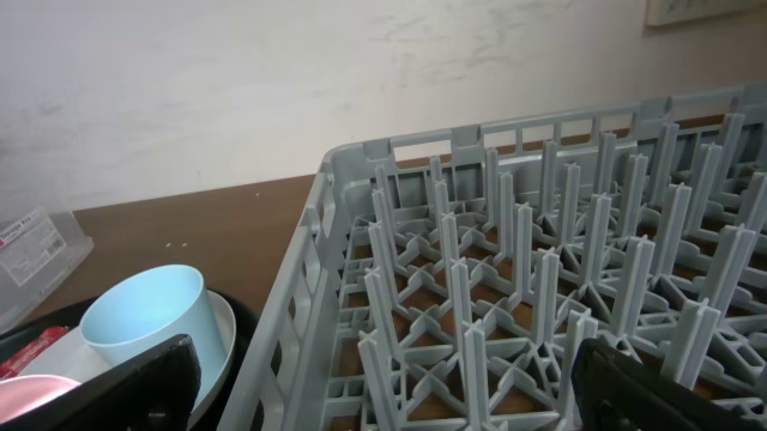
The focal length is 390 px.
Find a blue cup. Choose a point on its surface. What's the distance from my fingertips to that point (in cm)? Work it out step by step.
Where the fingertips would meet: pixel (379, 357), depth: about 9.5 cm
Blue cup: pixel (156, 307), depth: about 28.1 cm
Ahead = object depth - fingertip depth = 28.1 - 9.5 = 18.6 cm
Right of the fingertips: about -16.2 cm
Down from the fingertips: about 3.2 cm
Straight-line distance = sqrt(ahead^2 + right^2 + down^2) = sqrt(18.6^2 + (-16.2)^2 + 3.2^2) = 24.9 cm
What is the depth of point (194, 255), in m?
0.49
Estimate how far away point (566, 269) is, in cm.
32.8
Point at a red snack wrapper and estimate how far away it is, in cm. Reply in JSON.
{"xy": [43, 341], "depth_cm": 37.0}
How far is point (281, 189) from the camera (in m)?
0.61
